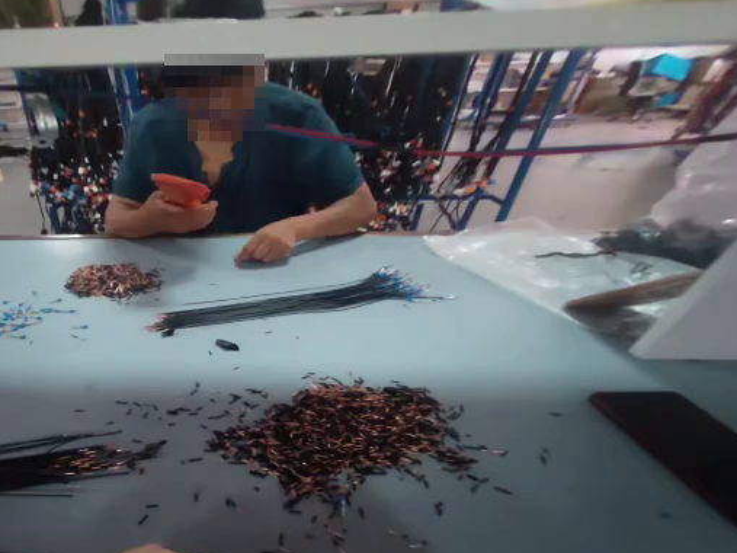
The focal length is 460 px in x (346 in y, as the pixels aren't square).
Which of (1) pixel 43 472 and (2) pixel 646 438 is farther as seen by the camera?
(2) pixel 646 438

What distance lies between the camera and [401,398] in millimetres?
460

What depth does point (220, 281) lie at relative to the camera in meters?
0.683

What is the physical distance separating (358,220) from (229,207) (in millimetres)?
244

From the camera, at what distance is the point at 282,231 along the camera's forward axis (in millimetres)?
774

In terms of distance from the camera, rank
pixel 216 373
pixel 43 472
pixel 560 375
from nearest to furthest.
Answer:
pixel 43 472 → pixel 216 373 → pixel 560 375

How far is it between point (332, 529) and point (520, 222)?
850 mm

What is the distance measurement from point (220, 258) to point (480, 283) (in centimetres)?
39.1

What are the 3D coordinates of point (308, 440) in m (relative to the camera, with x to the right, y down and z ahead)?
(-0.042, 0.180, 0.375)

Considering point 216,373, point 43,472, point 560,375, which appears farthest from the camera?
point 560,375

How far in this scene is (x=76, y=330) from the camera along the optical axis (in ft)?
1.585

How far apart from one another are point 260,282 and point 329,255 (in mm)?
180

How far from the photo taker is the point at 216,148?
866mm

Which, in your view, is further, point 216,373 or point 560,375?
point 560,375

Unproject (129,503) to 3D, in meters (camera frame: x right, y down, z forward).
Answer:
(-0.159, 0.214, 0.267)

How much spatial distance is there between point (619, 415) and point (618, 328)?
7.59 inches

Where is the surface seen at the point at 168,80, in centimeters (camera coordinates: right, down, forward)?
(-34.2, -45.4, 84.1)

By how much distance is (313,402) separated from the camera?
0.428 metres

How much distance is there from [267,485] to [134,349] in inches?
10.24

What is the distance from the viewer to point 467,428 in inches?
17.30

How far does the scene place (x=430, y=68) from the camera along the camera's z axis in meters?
2.132

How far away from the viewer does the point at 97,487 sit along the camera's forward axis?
10.65 inches
